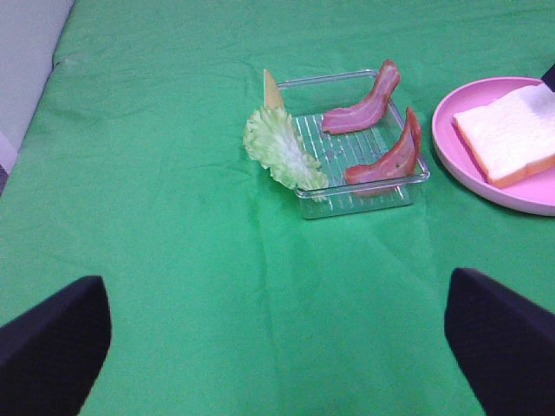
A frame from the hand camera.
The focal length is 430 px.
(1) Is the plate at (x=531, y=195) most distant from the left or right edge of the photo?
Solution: left
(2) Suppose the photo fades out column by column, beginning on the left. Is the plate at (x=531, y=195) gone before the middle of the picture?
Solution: no
